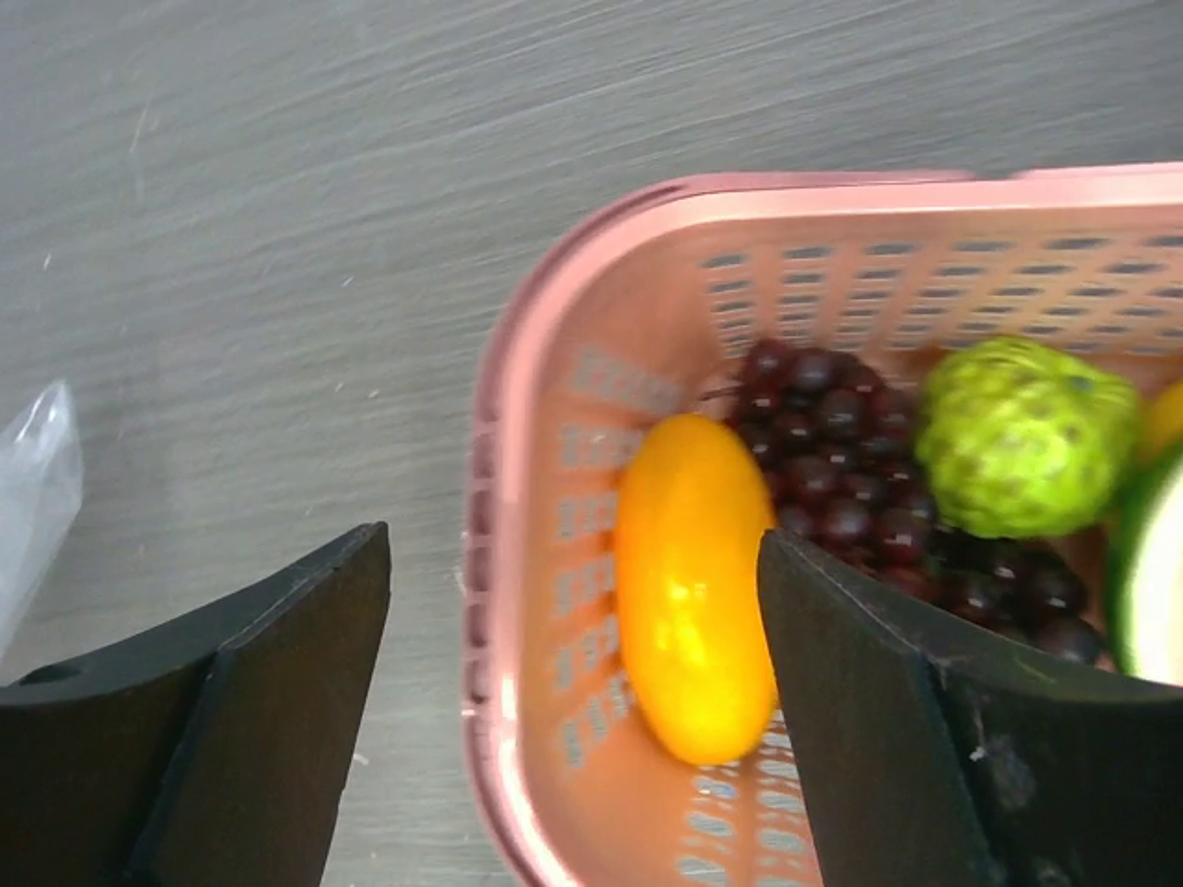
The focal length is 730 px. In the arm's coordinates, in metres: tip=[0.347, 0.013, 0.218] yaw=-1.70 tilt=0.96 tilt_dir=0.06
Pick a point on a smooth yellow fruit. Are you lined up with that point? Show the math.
Smooth yellow fruit: pixel (695, 516)
Where the gripper would land, going straight down: (642, 523)
Error right in the picture ≈ 0.017 m
Error up in the picture ≈ 0.002 m
Picture right, in the arm's axes = (cos(yaw), sin(yaw)) = (cos(-1.70), sin(-1.70)) = (-0.129, -0.992)
Picture up, in the arm's axes = (-sin(yaw), cos(yaw)) = (0.992, -0.129)
Move = error right × picture right + error up × picture up = 0.017 × (-0.129, -0.992) + 0.002 × (0.992, -0.129) = (0.000, -0.017) m
Target = tip + move = (0.347, 0.013) + (0.000, -0.017) = (0.347, -0.004) m
Length of the move = √(0.000² + (-0.017)²) = 0.017 m
Lined up (within 0.02 m)? 0.017 < 0.02, so yes
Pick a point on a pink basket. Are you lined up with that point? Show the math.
Pink basket: pixel (897, 267)
Where the gripper would land, going straight down: (642, 523)
Error right in the picture ≈ 0.076 m
Error up in the picture ≈ 0.074 m
Picture right, in the arm's axes = (cos(yaw), sin(yaw)) = (cos(-1.70), sin(-1.70)) = (-0.129, -0.992)
Picture up, in the arm's axes = (-sin(yaw), cos(yaw)) = (0.992, -0.129)
Move = error right × picture right + error up × picture up = 0.076 × (-0.129, -0.992) + 0.074 × (0.992, -0.129) = (0.064, -0.085) m
Target = tip + move = (0.347, 0.013) + (0.064, -0.085) = (0.411, -0.072) m
Length of the move = √(0.064² + (-0.085)²) = 0.106 m
Lined up (within 0.02 m)? 0.106 ≥ 0.02, so no
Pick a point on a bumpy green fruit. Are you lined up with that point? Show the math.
Bumpy green fruit: pixel (1028, 433)
Where the gripper would land, going straight down: (642, 523)
Error right in the picture ≈ 0.123 m
Error up in the picture ≈ 0.029 m
Picture right, in the arm's axes = (cos(yaw), sin(yaw)) = (cos(-1.70), sin(-1.70)) = (-0.129, -0.992)
Picture up, in the arm's axes = (-sin(yaw), cos(yaw)) = (0.992, -0.129)
Move = error right × picture right + error up × picture up = 0.123 × (-0.129, -0.992) + 0.029 × (0.992, -0.129) = (0.013, -0.126) m
Target = tip + move = (0.347, 0.013) + (0.013, -0.126) = (0.360, -0.113) m
Length of the move = √(0.013² + (-0.126)²) = 0.127 m
Lined up (within 0.02 m)? 0.127 ≥ 0.02, so no
